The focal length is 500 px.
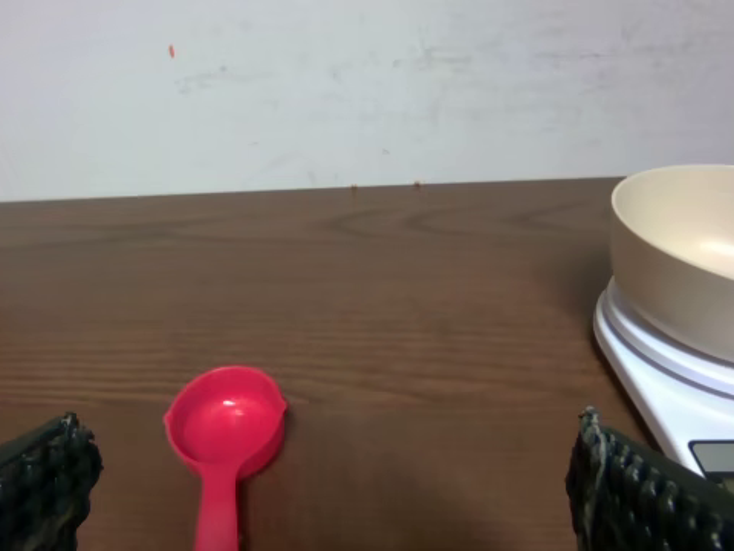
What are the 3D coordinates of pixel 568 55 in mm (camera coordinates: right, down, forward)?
(210, -230, 532)

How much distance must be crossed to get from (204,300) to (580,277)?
0.32 meters

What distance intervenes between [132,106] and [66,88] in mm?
74

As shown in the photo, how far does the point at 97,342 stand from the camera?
0.37 m

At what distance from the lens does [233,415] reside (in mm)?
296

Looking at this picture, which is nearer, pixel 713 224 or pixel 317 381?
pixel 317 381

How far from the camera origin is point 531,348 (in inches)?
14.01

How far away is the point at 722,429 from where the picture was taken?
0.27m

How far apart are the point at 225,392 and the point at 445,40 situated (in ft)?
1.38

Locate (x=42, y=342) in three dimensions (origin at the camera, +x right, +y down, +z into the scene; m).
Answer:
(-0.253, 0.052, 0.369)

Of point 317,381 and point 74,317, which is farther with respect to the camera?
point 74,317

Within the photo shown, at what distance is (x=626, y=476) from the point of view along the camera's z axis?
0.08 metres

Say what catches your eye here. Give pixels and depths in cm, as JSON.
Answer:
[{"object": "white wall", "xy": [303, 92], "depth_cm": 54.3}]

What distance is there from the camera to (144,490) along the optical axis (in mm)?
262

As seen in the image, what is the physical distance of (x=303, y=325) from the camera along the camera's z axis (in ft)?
1.25

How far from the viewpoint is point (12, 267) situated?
1.534ft

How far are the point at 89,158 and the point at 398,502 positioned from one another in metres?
0.54
